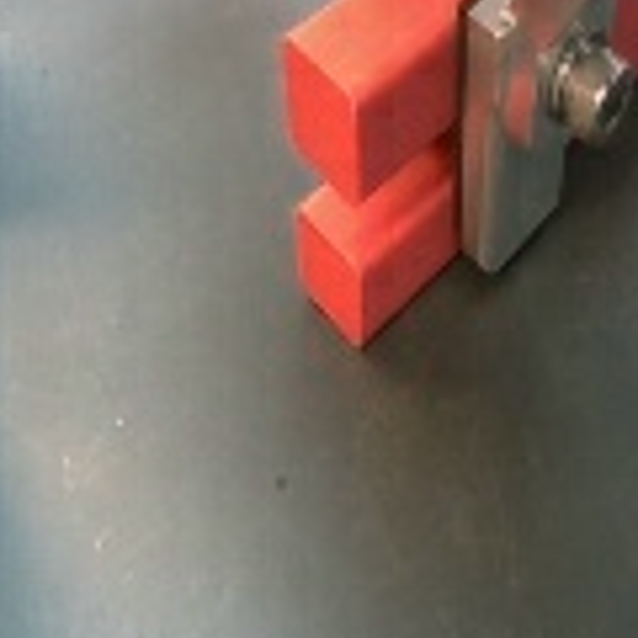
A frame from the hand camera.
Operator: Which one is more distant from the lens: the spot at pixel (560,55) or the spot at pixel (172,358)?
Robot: The spot at pixel (172,358).
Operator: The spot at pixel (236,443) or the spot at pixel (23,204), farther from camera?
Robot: The spot at pixel (23,204).
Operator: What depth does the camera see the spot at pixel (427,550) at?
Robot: ~4.6 inches.
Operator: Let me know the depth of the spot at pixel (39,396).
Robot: ~5.5 inches.
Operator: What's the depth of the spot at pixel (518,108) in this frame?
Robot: ~4.9 inches.
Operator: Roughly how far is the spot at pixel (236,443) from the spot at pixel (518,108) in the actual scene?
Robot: ~2.3 inches.
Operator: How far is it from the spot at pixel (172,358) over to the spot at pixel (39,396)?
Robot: ~0.8 inches.
